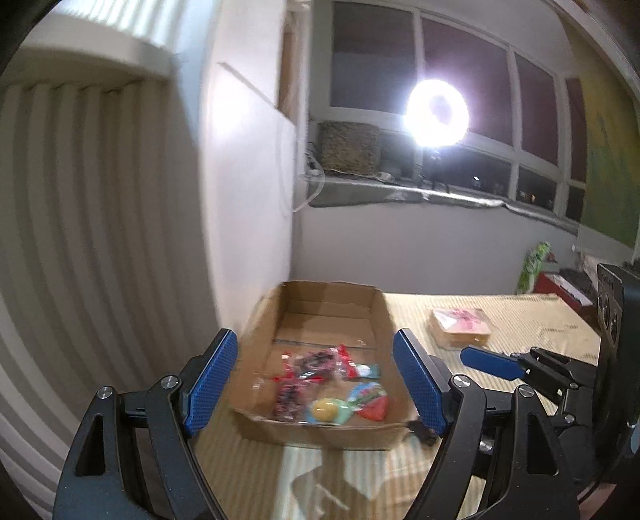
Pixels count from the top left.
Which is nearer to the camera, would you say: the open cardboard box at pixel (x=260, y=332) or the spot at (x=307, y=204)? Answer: Comparing the open cardboard box at pixel (x=260, y=332) and the spot at (x=307, y=204), the smaller distance from the camera belongs to the open cardboard box at pixel (x=260, y=332).
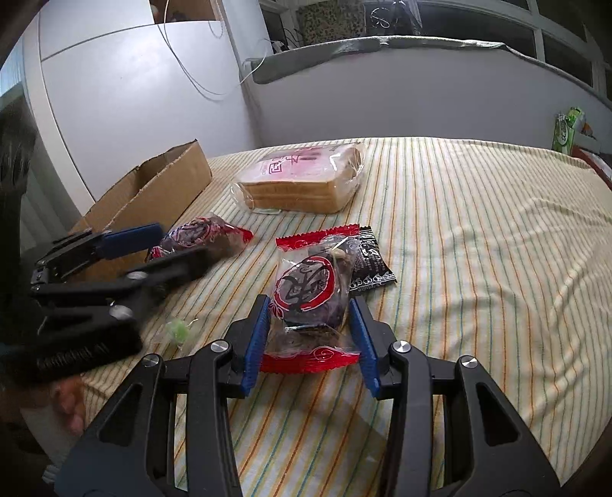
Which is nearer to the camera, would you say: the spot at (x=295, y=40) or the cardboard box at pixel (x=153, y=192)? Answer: Comparing the spot at (x=295, y=40) and the cardboard box at pixel (x=153, y=192), the smaller distance from the camera belongs to the cardboard box at pixel (x=153, y=192).
